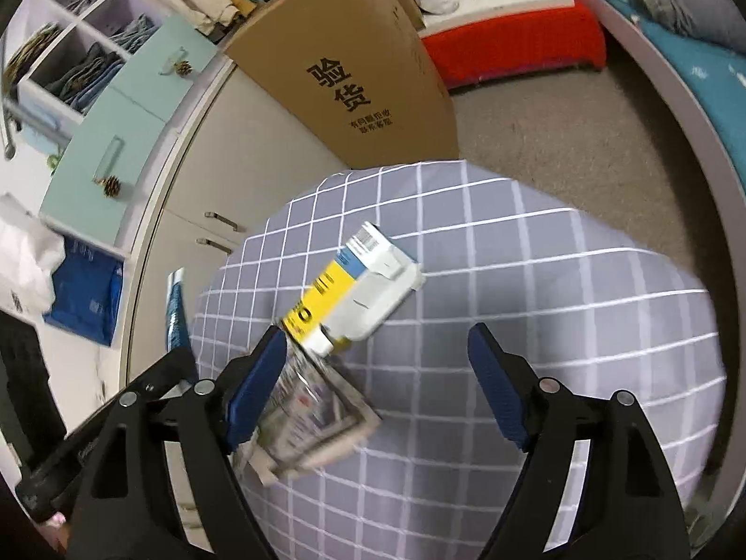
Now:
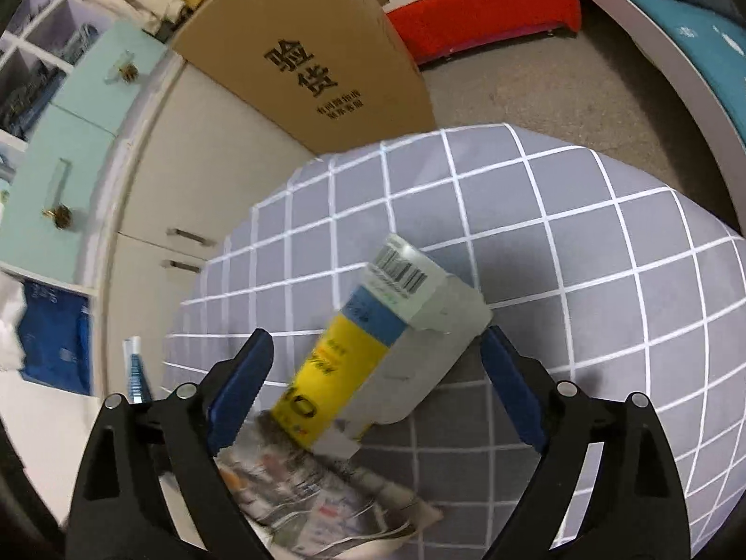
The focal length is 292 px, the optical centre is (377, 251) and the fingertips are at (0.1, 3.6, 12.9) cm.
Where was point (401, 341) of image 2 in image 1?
[363, 279]
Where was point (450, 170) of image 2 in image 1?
[417, 189]
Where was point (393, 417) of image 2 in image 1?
[357, 335]
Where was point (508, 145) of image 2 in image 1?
[457, 177]
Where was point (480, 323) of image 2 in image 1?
[412, 278]
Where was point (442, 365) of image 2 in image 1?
[390, 303]
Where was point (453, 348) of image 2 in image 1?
[396, 292]
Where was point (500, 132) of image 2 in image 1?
[455, 167]
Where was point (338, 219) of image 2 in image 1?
[345, 216]
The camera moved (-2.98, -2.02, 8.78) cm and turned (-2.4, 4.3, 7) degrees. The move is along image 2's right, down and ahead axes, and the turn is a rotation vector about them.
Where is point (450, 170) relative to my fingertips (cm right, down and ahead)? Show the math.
In image 1: (417, 189)
Lens distortion: small
With the camera's turn undone = (417, 189) rotated by (2.4, -4.3, -7) degrees = (387, 173)
Disparity in x = 387 - 450 = -63 px
Pixels from centre = 387 - 377 = 10 px
Depth = (focal length * move right - pixels from centre * move ahead) / disparity = (292 * (-2.98) - 10 * 8.78) / (-63) = (-870.16 - 87.8) / (-63) = -957.96 / (-63) = 15.2 cm
Right of the camera: about 3.9 cm
Down from the camera: about -4.5 cm
Offset = (right, down, depth) - fingertips = (3.9, -4.5, 15.2) - (0.1, 3.6, 12.9) = (3.8, -8.1, 2.3) cm
Between the fingers? no
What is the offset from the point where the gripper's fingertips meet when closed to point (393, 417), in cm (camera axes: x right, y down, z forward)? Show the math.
In image 1: (357, 335)
Lens distortion: too large to triangulate
Depth by eye: about 11.3 cm
Right of the camera: about 0.7 cm
Down from the camera: about 7.3 cm
Offset = (right, down, depth) - fingertips = (0.7, 7.3, 11.3) - (0.1, 3.6, 12.9) = (0.6, 3.7, -1.6) cm
Between the fingers? no
